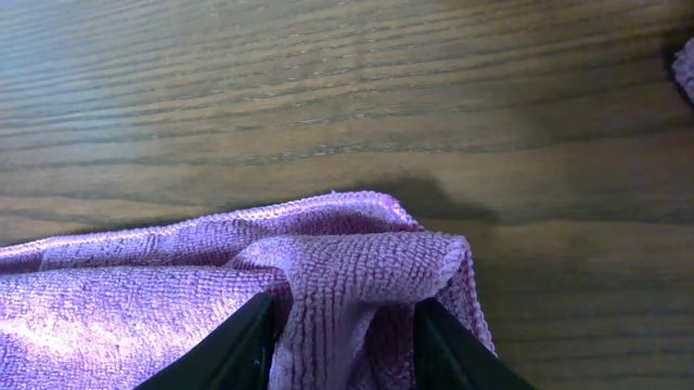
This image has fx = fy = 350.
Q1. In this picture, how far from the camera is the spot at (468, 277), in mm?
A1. Roughly 89 millimeters

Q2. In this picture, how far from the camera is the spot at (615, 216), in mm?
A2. Roughly 104 millimeters

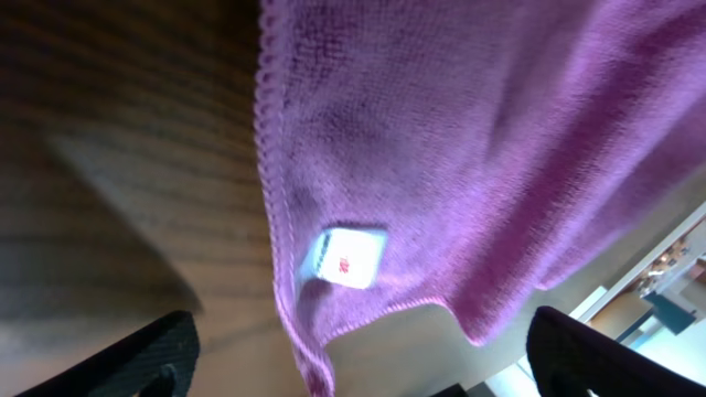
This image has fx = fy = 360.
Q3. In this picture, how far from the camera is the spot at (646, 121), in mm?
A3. Roughly 112 millimeters

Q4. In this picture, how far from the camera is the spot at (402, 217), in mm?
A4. Roughly 117 millimeters

